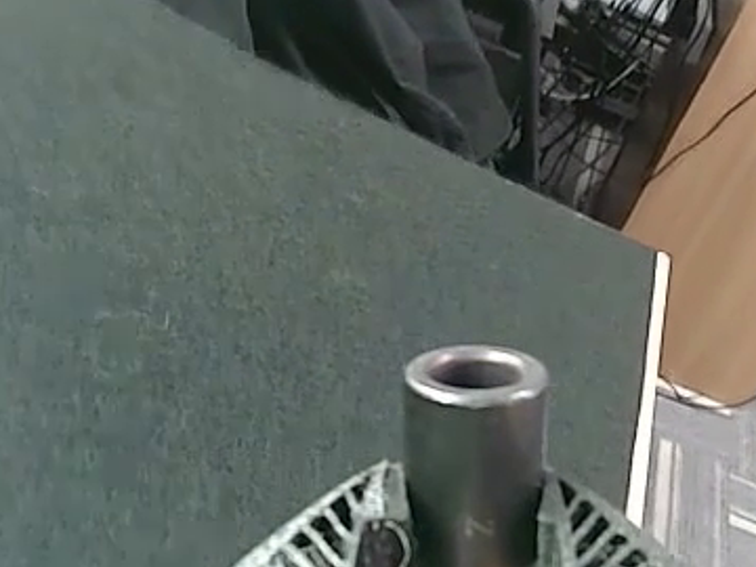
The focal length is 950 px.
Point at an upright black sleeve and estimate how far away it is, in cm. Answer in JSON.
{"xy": [477, 408], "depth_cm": 11.9}
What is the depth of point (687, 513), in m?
1.357
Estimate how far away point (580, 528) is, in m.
0.118
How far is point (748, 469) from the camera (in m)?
1.478
